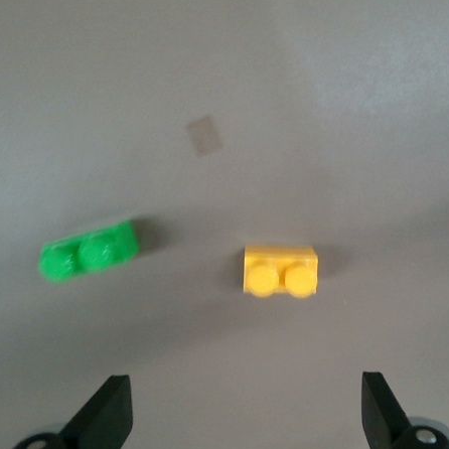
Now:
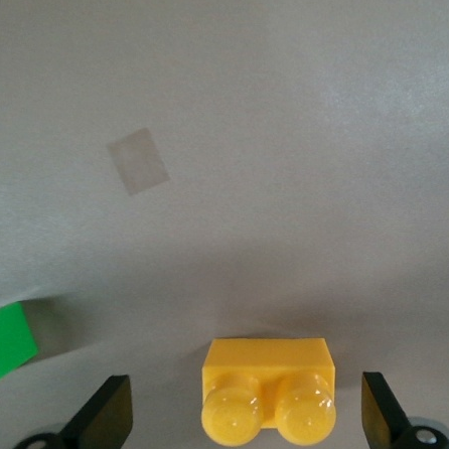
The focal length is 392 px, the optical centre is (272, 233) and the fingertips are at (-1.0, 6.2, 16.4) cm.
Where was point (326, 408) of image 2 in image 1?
[312, 277]
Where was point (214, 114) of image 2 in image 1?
[251, 106]
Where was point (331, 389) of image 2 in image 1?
[315, 270]
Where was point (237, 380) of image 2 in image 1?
[263, 263]
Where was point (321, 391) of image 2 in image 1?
[309, 269]
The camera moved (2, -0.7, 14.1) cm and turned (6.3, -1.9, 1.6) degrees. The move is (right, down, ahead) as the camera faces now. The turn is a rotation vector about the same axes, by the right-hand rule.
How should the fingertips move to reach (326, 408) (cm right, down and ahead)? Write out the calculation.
In image 1: (312, 277)
Lens distortion: small
Corrected for the turn = (312, 277) rotated by (-6.3, 1.9, -1.6) degrees = (328, 320)
Disparity in y = 320 − 408 = -88 px
Pixels from centre = 320 − 233 = 87 px
Depth = (focal length × move down − pixels from centre × move ahead) ÷ disparity = (392 × (-0.7) − 87 × 14.1) ÷ (-88) = (-274.4 − 1226.7) ÷ (-88) = -1501.1 ÷ (-88) = 17.1 cm
Right of the camera = (x − centre x) × depth ÷ focal length = (326 − 272) × 17.1 ÷ 392 = 2.4 cm
Down from the camera = (y − centre y) × depth ÷ focal length = (408 − 233) × 17.1 ÷ 392 = 7.6 cm
Offset = (right, down, depth) − fingertips = (2.4, 7.6, 17.1) − (-1.0, 6.2, 16.4) = (3.4, 1.4, 0.7) cm
Between the fingers? maybe
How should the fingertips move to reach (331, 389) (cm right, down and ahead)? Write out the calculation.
In image 1: (315, 270)
Lens distortion: small
Corrected for the turn = (315, 270) rotated by (-6.3, 1.9, -1.6) degrees = (331, 313)
Disparity in y = 313 − 389 = -76 px
Pixels from centre = 313 − 233 = 80 px
Depth = (focal length × move down − pixels from centre × move ahead) ÷ disparity = (392 × (-0.7) − 80 × 14.1) ÷ (-76) = (-274.4 − 1128) ÷ (-76) = -1402.4 ÷ (-76) = 18.5 cm
Right of the camera = (x − centre x) × depth ÷ focal length = (331 − 272) × 18.5 ÷ 392 = 2.8 cm
Down from the camera = (y − centre y) × depth ÷ focal length = (389 − 233) × 18.5 ÷ 392 = 7.4 cm
Offset = (right, down, depth) − fingertips = (2.8, 7.4, 18.5) − (-1.0, 6.2, 16.4) = (3.8, 1.2, 2.1) cm
Between the fingers? no
